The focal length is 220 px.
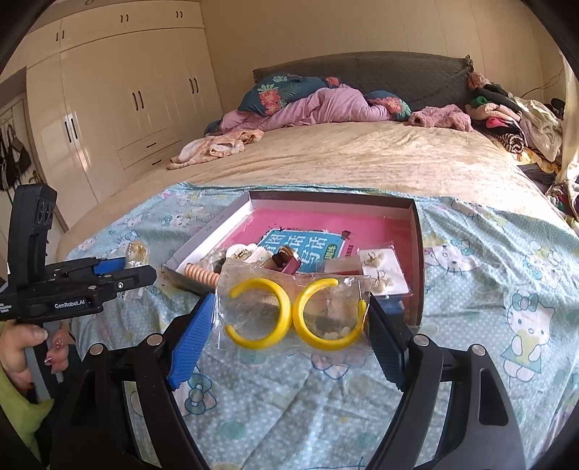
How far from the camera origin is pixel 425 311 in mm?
188

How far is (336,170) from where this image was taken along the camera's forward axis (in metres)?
0.55

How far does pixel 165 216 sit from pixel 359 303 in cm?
52.3

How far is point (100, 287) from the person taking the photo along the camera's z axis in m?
0.12

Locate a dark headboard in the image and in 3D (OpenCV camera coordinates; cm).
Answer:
(398, 75), at (92.4, -135.5, 131.8)

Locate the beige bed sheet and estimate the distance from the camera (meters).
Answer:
[362, 159], 0.594 meters

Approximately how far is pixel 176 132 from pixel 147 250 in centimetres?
253.7

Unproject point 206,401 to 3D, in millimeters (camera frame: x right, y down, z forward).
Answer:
(-76, 152, 154)

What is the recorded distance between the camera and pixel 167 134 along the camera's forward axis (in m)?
2.03

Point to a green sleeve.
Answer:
(18, 408)

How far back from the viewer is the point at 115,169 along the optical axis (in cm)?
159.3

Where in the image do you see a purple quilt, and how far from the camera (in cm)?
[325,108], 125.7 cm

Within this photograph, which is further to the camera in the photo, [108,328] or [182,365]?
[108,328]

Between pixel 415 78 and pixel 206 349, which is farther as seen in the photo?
pixel 415 78

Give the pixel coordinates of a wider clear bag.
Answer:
(296, 311)

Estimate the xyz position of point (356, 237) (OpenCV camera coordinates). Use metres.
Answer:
(0.099, 0.000, 0.307)

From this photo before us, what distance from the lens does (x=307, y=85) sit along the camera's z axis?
1293mm

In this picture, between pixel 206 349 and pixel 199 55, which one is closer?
pixel 206 349

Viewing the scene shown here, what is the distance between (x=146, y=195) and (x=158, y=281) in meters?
0.61

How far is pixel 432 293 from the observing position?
20.1cm

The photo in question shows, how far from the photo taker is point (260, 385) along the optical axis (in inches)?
6.43

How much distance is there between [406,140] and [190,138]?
7.965 ft
